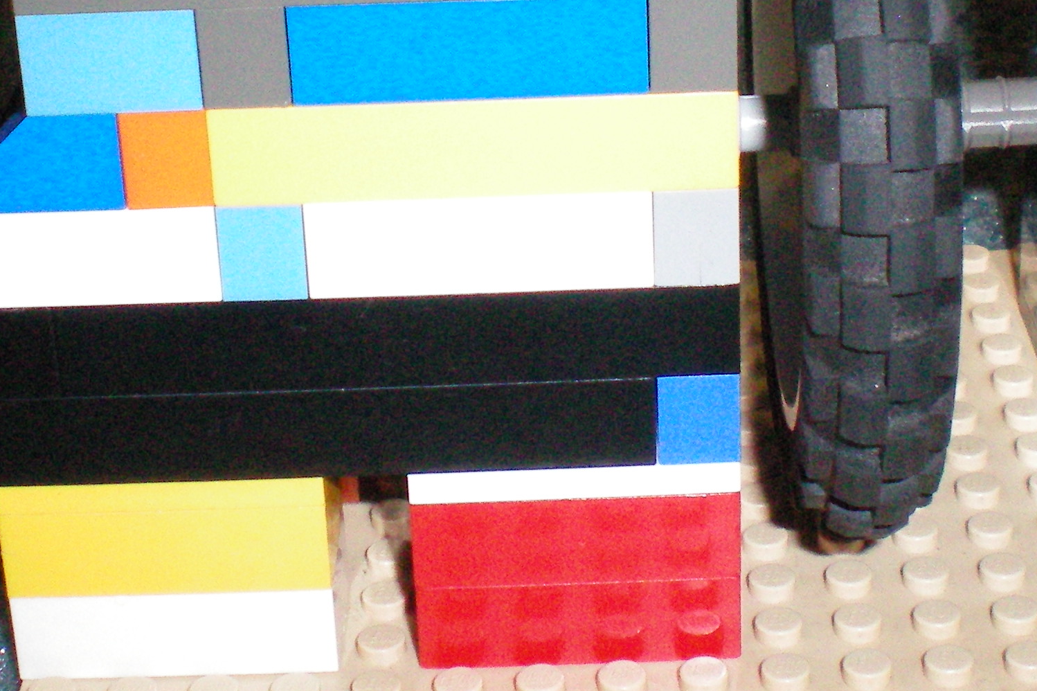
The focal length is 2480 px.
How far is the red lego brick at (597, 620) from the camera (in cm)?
25.2
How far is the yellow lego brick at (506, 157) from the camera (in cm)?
23.0
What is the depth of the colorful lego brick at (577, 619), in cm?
25.2
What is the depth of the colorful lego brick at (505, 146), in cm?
23.0
